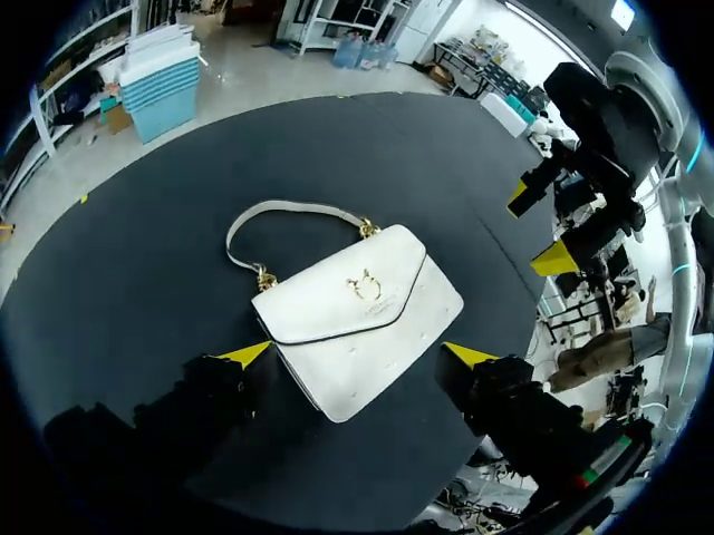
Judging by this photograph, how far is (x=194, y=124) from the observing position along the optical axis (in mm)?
1218

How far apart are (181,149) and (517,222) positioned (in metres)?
0.77

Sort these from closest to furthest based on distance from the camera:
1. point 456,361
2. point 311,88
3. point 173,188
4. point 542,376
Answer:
point 456,361 < point 173,188 < point 542,376 < point 311,88

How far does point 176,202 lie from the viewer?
241 millimetres

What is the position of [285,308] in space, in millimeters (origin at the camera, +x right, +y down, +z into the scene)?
(-62, 37, 197)

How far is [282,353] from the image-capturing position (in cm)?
17.8

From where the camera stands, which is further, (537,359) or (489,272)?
(537,359)

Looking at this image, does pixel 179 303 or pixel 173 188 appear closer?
pixel 179 303

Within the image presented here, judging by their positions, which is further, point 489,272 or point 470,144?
point 470,144

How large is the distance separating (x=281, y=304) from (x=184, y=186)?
0.23 meters

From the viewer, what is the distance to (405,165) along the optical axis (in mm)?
427

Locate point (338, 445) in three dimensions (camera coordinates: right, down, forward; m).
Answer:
(-0.020, 0.199, 0.205)

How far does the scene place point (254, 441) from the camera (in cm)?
17.7

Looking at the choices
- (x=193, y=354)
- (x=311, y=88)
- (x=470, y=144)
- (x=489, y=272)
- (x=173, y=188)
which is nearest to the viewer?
(x=193, y=354)

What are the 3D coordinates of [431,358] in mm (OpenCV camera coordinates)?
(99, 124, 286)

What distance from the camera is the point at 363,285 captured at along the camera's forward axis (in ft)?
0.74

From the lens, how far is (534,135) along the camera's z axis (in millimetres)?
1420

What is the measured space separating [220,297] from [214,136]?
10.88 inches

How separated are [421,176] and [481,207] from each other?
168 mm

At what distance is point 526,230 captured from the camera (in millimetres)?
539

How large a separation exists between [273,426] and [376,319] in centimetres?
15.8

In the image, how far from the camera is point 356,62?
2.31 metres

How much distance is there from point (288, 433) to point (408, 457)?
15.6 cm
